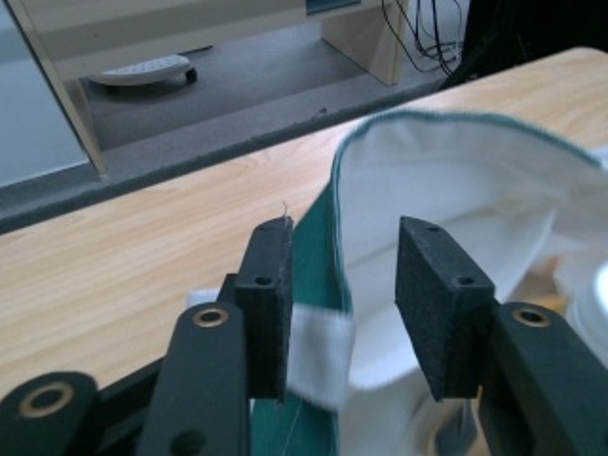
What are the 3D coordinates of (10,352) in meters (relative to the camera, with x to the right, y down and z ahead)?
(-0.202, 0.086, 0.281)

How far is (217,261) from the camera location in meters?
0.33

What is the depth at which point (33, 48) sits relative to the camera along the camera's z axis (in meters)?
1.08

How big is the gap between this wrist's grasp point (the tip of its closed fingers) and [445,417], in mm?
161

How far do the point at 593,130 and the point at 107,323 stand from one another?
49.8 cm

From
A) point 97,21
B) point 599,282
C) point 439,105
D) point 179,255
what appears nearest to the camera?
point 599,282

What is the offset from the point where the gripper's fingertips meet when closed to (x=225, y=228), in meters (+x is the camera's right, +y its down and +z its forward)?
(-0.077, -0.007, 0.240)

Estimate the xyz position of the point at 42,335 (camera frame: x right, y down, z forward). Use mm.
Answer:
(-185, 76, 289)

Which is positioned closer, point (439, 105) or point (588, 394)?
point (588, 394)

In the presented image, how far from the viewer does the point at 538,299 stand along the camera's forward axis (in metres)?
0.27

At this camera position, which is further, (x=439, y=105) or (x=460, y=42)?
(x=460, y=42)

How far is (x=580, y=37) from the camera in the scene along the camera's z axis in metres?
1.31

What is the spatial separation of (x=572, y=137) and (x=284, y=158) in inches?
11.81

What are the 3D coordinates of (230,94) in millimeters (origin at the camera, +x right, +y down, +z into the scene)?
(-305, -557, 1711)

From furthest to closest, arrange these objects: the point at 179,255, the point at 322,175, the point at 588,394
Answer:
the point at 322,175 → the point at 179,255 → the point at 588,394

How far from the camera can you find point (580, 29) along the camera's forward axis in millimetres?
1303

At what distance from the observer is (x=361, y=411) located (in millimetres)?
225

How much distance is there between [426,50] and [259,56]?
759 millimetres

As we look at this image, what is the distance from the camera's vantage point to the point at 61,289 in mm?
315

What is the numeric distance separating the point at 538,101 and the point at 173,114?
141.4 cm

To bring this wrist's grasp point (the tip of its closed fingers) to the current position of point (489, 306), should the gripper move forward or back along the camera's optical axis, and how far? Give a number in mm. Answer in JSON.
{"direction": "back", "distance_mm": 41}

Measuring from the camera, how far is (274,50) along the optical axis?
197.8 cm

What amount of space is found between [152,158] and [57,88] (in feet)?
1.16

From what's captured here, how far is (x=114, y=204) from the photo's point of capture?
38.0cm

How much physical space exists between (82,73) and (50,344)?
1.14 meters

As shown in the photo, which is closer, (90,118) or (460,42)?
(90,118)

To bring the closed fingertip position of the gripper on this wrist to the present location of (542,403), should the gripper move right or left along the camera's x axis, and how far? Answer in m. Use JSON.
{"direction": "right", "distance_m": 0.020}
